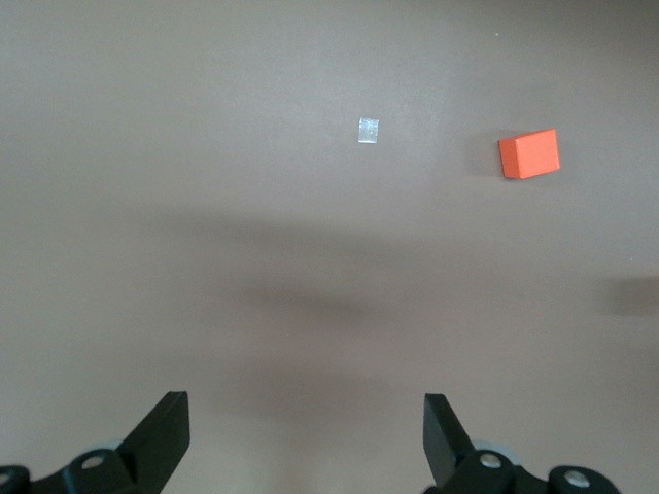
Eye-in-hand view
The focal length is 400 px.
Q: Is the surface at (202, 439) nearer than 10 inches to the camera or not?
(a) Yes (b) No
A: b
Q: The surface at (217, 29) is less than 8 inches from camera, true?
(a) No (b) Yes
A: a
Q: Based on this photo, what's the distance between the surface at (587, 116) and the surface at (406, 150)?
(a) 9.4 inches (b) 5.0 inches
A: a
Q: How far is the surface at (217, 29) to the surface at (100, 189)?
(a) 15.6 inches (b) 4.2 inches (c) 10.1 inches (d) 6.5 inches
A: c
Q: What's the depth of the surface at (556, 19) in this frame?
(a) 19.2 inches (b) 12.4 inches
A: a
